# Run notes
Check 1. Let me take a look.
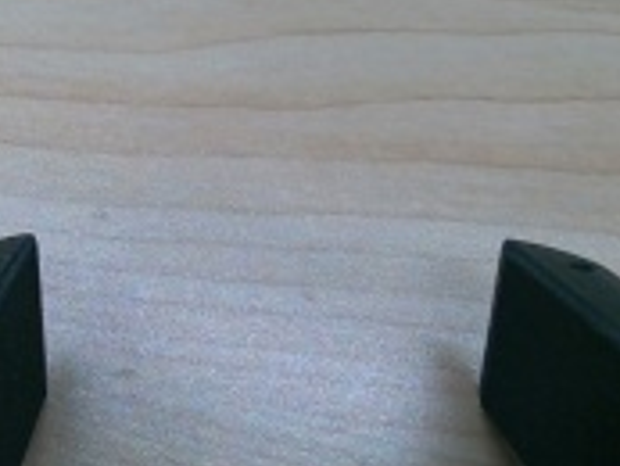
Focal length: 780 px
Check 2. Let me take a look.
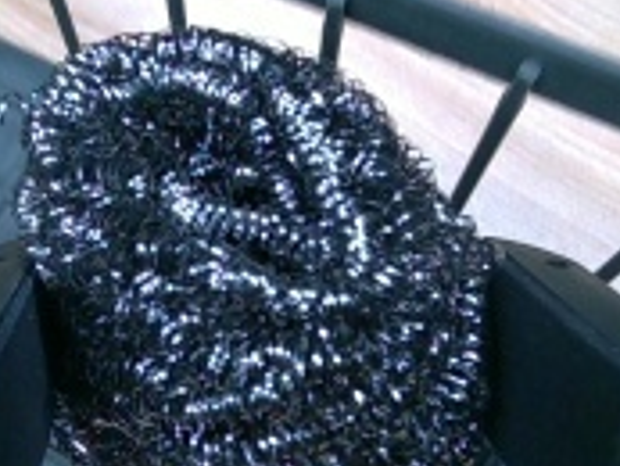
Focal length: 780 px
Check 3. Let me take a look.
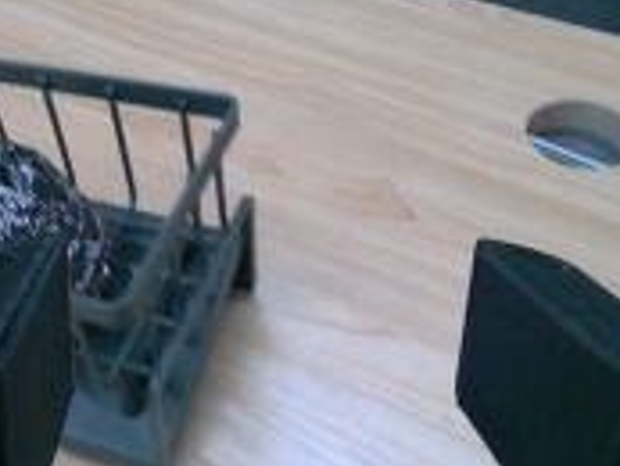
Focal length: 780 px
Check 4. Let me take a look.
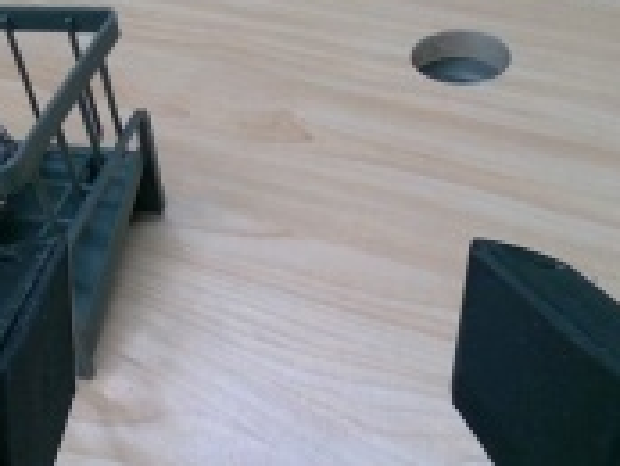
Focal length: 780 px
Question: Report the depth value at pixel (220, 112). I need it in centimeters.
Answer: 40.0

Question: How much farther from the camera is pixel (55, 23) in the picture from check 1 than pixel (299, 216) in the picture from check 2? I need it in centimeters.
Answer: 5.1

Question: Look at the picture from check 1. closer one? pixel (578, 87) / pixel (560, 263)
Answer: pixel (560, 263)

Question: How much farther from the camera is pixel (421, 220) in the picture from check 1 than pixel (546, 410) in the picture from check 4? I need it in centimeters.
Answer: 3.8

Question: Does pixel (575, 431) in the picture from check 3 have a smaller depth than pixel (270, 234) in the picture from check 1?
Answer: Yes

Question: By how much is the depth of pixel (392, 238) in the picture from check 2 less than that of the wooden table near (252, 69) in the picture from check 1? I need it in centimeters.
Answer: 5.0

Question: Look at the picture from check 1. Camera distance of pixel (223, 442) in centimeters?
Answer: 10.3

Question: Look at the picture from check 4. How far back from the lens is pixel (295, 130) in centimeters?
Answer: 38.8

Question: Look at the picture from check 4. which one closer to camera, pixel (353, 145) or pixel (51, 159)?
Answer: pixel (51, 159)

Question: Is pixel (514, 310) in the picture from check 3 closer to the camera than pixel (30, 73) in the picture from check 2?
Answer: Yes

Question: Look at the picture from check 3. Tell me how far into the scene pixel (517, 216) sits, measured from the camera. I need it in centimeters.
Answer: 35.8

